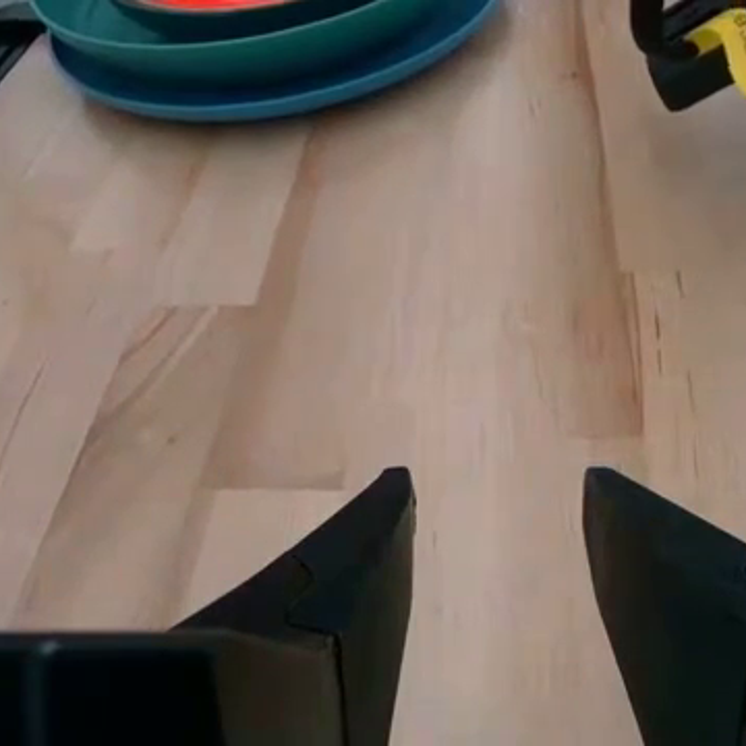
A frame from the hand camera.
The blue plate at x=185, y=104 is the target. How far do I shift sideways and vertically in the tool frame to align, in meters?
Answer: The in-plane displacement from the gripper axis to the blue plate at x=185, y=104 amounts to 0.135 meters to the left and 0.065 meters up.
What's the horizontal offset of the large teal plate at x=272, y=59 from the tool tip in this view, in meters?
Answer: Roughly 0.091 meters to the left for the large teal plate at x=272, y=59.
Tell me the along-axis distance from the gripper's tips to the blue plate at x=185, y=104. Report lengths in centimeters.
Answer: 24.6 centimeters from the fingertips.
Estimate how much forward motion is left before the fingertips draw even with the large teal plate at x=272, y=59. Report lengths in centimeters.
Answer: 24.5 centimeters more.
